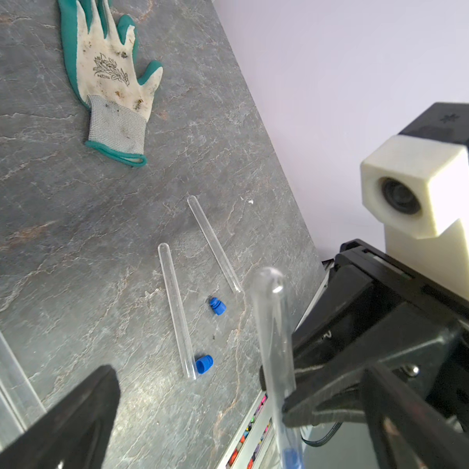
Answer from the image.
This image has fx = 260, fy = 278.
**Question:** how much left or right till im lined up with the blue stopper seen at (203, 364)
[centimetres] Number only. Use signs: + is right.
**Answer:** -3.5

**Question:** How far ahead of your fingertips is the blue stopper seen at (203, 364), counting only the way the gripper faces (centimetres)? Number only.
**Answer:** 14.5

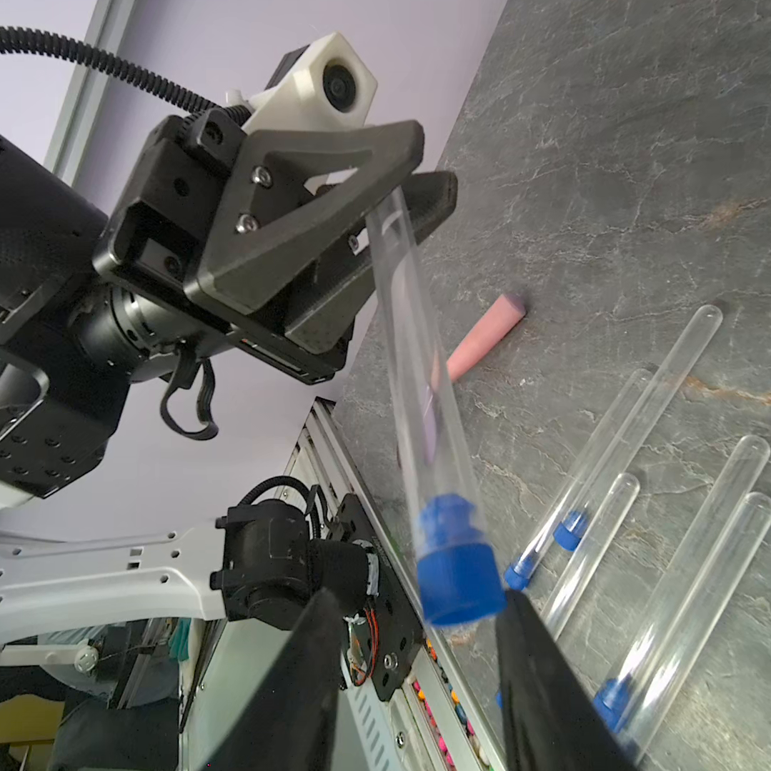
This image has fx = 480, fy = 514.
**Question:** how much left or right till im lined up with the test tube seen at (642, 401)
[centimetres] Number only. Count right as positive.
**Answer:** 13.7

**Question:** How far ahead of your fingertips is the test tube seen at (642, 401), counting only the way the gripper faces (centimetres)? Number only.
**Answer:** 18.8

